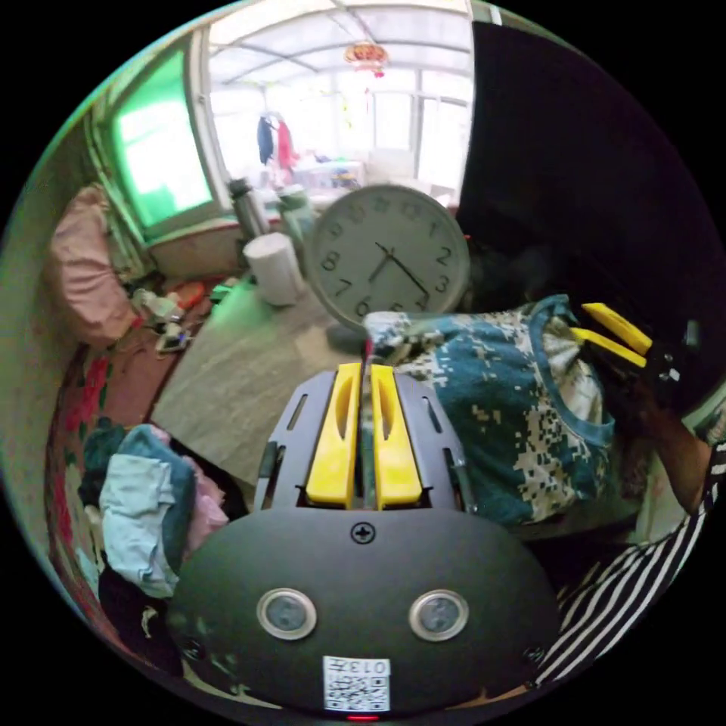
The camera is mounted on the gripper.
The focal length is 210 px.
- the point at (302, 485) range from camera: 6 cm
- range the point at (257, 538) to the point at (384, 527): 3 cm
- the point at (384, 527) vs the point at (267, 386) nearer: the point at (384, 527)
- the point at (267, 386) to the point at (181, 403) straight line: 18 cm
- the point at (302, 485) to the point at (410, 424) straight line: 5 cm
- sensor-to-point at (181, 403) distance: 29 cm
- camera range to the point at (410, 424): 8 cm
